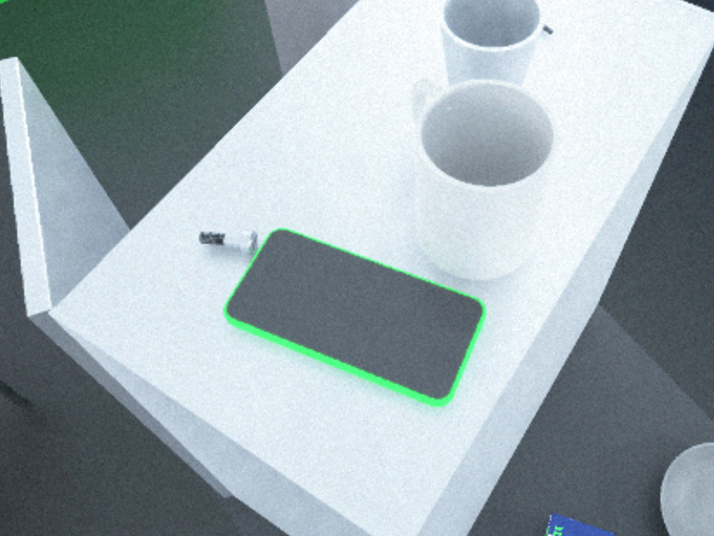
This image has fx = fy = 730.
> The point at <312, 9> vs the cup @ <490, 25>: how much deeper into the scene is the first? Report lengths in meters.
~0.322 metres
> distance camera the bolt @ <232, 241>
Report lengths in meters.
~0.448 metres
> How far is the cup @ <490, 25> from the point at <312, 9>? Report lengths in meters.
~0.371 metres
